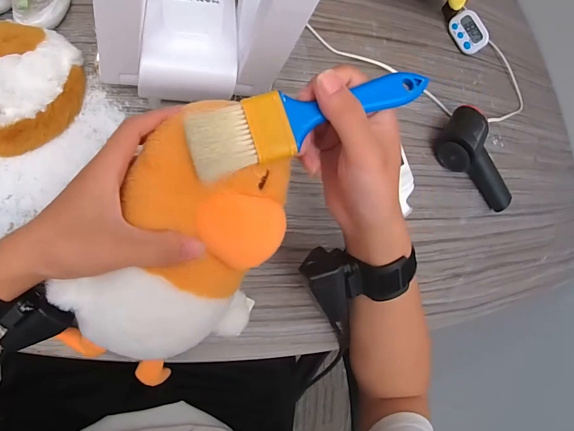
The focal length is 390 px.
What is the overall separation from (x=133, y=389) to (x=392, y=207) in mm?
316

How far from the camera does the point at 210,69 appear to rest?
33.1 centimetres

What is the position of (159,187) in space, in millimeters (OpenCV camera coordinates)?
(-78, -17, 230)

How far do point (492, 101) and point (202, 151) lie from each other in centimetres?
53.7

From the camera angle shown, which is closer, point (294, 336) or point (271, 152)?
point (271, 152)

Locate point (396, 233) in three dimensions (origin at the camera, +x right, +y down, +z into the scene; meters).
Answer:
(0.082, 0.015, 0.286)

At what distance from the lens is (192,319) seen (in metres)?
0.259

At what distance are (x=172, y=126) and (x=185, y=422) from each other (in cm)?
30.4

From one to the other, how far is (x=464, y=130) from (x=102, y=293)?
1.430 feet

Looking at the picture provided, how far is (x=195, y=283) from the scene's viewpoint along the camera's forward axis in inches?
9.89

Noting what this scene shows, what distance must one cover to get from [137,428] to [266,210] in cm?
27.0

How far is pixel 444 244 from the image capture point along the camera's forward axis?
466mm

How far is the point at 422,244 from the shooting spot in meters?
0.454

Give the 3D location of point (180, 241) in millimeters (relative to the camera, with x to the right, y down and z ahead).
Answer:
(-65, 17, 237)

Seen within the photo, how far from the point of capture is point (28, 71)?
280 millimetres

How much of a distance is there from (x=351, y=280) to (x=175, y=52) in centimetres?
24.9

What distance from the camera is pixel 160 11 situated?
309 millimetres

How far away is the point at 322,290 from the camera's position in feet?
1.030

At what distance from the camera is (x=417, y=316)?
13.33 inches

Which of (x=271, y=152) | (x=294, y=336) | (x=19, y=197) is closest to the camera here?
(x=271, y=152)

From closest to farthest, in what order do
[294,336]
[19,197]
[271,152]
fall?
[271,152] < [19,197] < [294,336]
